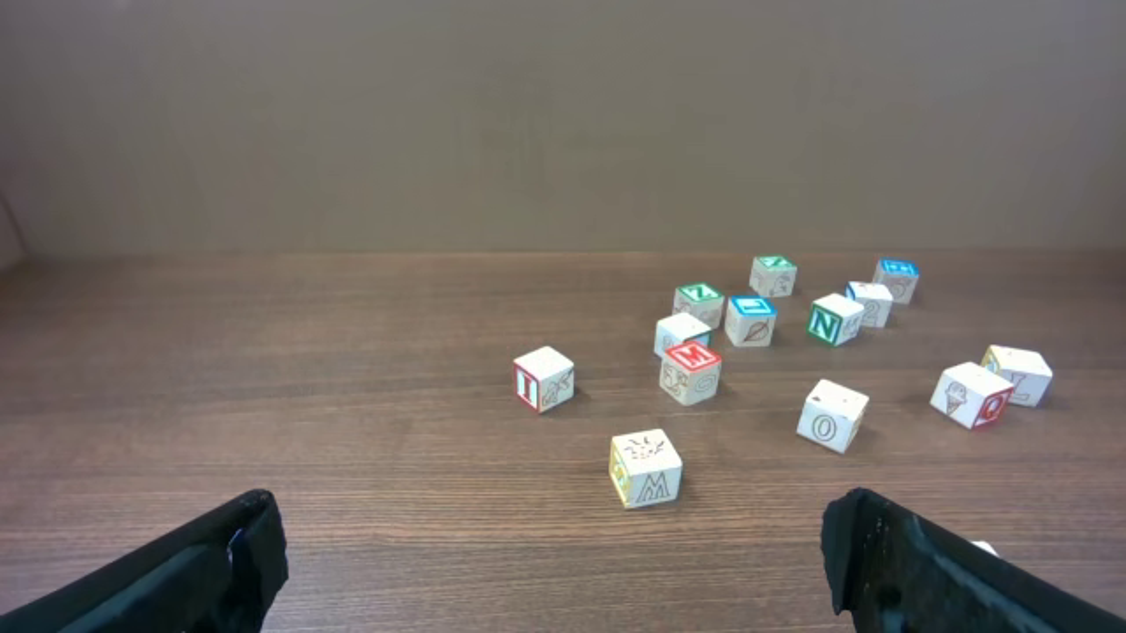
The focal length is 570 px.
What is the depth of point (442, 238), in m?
0.62
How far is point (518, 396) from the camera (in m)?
0.40
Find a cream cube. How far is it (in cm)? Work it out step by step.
Position in the image: (972, 396)
Edge pixels: (957, 422), (984, 369)
Apparent size = √((984 − 957)² + (422 − 369)²) = 59 px
Physical size ≈ 4.0 cm
Depth = focal length × physical size ÷ apparent size = 570 × 4.0 ÷ 59 = 38.6 cm
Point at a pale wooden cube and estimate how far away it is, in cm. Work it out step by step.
Position in the image: (646, 466)
Edge pixels: (639, 433), (653, 504)
Apparent size = √((653 − 639)² + (504 − 433)²) = 72 px
Physical size ≈ 3.9 cm
Depth = focal length × physical size ÷ apparent size = 570 × 3.9 ÷ 72 = 30.9 cm
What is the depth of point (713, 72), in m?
0.54
